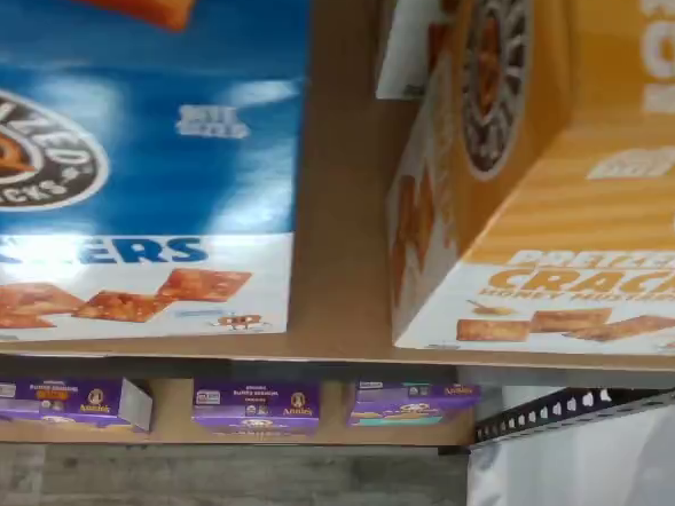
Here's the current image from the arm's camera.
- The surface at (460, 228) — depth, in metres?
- 0.194 m
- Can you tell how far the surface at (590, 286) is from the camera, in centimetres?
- 21.3 cm
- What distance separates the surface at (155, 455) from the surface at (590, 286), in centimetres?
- 89.0 cm
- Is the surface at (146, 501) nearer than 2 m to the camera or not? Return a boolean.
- true
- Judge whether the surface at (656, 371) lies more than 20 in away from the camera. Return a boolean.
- false
